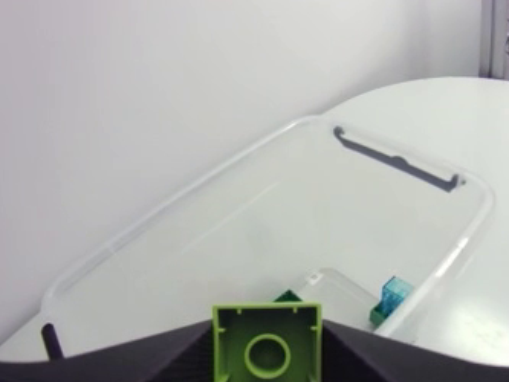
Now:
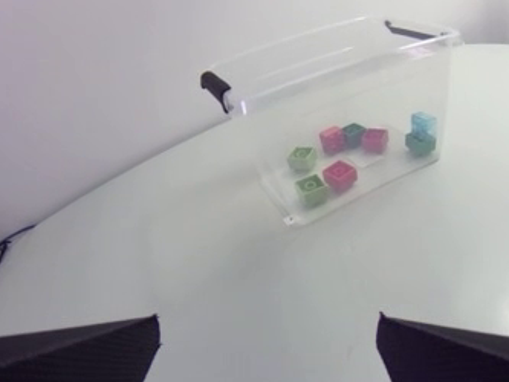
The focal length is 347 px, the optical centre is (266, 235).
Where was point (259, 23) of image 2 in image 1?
[127, 115]
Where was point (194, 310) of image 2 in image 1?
out of view
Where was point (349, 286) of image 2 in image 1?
out of view
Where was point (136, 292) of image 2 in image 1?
out of view
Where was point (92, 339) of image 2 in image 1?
on the gripper
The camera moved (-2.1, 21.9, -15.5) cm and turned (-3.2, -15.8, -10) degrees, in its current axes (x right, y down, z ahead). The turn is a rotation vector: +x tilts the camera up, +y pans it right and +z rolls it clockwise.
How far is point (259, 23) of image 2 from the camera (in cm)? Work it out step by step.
Match in image 1: (127, 115)
Lens distortion: too large to triangulate
Depth ≈ 61.4 cm
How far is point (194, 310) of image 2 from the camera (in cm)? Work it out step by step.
Match in image 1: out of view, so can't triangulate
Depth ≈ 36.6 cm
